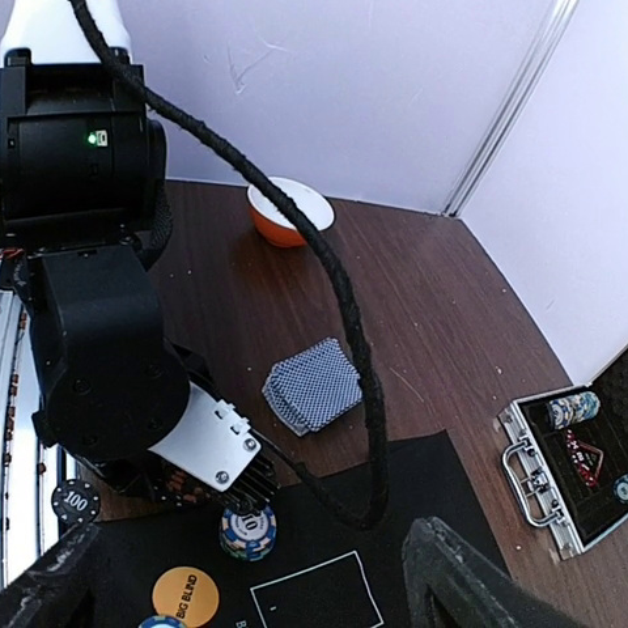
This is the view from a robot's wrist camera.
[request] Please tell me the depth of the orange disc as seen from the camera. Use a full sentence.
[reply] Seen from the camera, the orange disc lies at a depth of 0.275 m.
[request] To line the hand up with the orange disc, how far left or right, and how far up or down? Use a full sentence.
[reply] The end effector points straight at the orange disc after shifting 0.049 m to the left and 0.211 m down.
